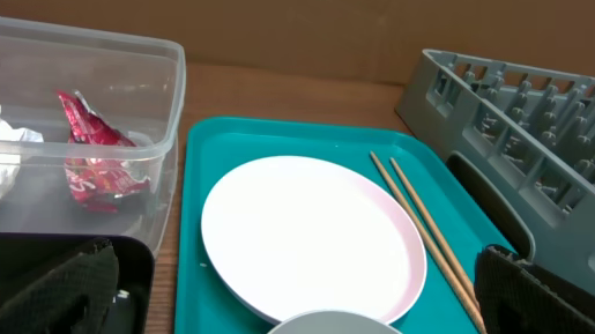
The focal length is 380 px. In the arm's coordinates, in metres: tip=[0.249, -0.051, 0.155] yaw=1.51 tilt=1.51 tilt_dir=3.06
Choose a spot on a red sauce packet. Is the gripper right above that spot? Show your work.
Red sauce packet: at (105, 179)
Where the gripper would land: below the image
Gap right in the image ≈ -0.096 m
Gap up in the image ≈ 0.112 m
Image right, in the arm's axes = (cos(yaw), sin(yaw)) = (cos(1.51), sin(1.51)) = (0.061, 0.998)
Image up, in the arm's axes = (-sin(yaw), cos(yaw)) = (-0.998, 0.061)
Move = gap right × image right + gap up × image up = -0.096 × (0.061, 0.998) + 0.112 × (-0.998, 0.061) = (-0.118, -0.089) m
Goal = tip + move = (0.249, -0.051) + (-0.118, -0.089) = (0.131, -0.140) m
Length of the move = √((-0.118)² + (-0.089)²) = 0.148 m
Lined up (within 0.02 m)? 0.148 ≥ 0.02, so no
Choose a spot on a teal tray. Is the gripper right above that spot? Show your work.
Teal tray: at (229, 141)
Where the gripper would land: below the image
Gap right in the image ≈ -0.039 m
Gap up in the image ≈ 0.292 m
Image right, in the arm's axes = (cos(yaw), sin(yaw)) = (cos(1.51), sin(1.51)) = (0.061, 0.998)
Image up, in the arm's axes = (-sin(yaw), cos(yaw)) = (-0.998, 0.061)
Move = gap right × image right + gap up × image up = -0.039 × (0.061, 0.998) + 0.292 × (-0.998, 0.061) = (-0.294, -0.021) m
Goal = tip + move = (0.249, -0.051) + (-0.294, -0.021) = (-0.045, -0.072) m
Length of the move = √((-0.294)² + (-0.021)²) = 0.295 m
Lined up (within 0.02 m)? 0.295 ≥ 0.02, so no
